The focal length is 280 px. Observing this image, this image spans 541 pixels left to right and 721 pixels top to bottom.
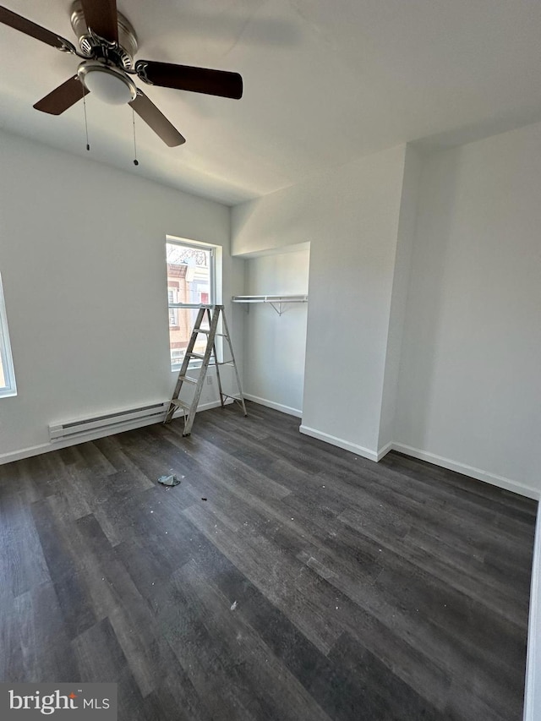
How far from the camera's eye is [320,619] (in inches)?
50.9

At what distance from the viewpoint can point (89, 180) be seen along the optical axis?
2609mm

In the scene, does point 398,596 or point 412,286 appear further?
point 412,286

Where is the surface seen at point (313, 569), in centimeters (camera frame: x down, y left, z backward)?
(114, -23, -154)

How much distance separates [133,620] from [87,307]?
99.0 inches

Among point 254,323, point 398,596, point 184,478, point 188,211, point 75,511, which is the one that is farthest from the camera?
point 254,323

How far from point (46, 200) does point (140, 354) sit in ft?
5.16

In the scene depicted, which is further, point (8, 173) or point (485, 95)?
point (8, 173)

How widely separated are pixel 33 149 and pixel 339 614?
3818 millimetres

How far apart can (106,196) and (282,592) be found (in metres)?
3.45

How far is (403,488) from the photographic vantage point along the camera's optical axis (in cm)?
225

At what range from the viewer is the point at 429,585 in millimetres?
1474

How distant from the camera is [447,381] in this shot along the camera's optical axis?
8.09 feet

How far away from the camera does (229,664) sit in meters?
1.12

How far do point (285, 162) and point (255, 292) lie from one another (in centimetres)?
176

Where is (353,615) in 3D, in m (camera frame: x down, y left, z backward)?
(1.19, -0.39, -1.31)

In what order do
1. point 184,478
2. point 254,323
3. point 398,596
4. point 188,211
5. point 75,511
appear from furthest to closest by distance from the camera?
point 254,323 → point 188,211 → point 184,478 → point 75,511 → point 398,596

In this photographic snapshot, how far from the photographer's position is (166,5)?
3.95ft

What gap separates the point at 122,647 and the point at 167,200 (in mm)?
3580

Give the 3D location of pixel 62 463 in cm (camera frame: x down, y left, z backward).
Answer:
(90, 182, -248)

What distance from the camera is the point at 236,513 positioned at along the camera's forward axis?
1934mm

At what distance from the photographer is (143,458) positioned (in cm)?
260
